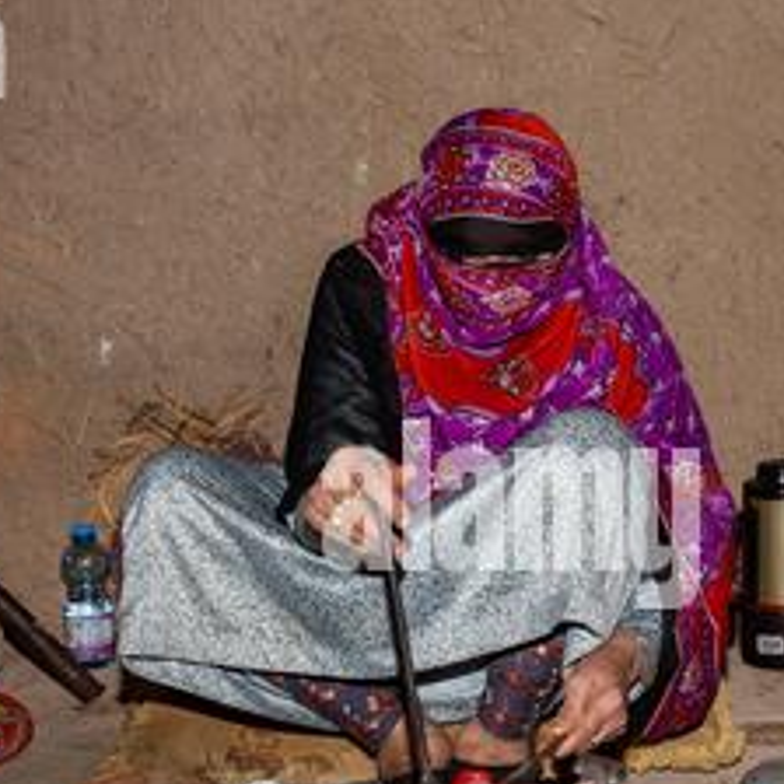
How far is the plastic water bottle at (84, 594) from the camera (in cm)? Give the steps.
Opposite edges: (84, 521), (90, 668)
Physical size ≈ 37.6 cm
Size in the image = √((90 − 84)² + (668 − 521)²) = 147 px
Focal length ≈ 1760 px
Distance = focal length × physical size / size in the image = 1760 × 37.6 / 147 = 450.2 cm
